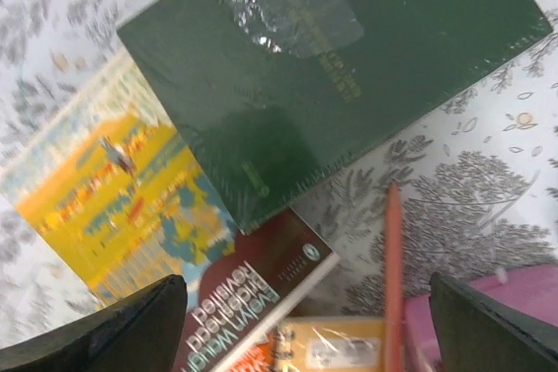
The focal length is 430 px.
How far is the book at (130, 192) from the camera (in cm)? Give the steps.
Physical size: about 19.5 cm
Edges: (55, 117), (268, 329)
Apparent size = sqrt((268 - 55)^2 + (329 - 117)^2) = 301 px
Distance from the camera = focal length * physical size / apparent size = 430 * 19.5 / 301 = 27.9 cm
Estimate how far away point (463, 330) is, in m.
0.117
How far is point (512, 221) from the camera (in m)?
0.273
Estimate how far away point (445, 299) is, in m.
0.132
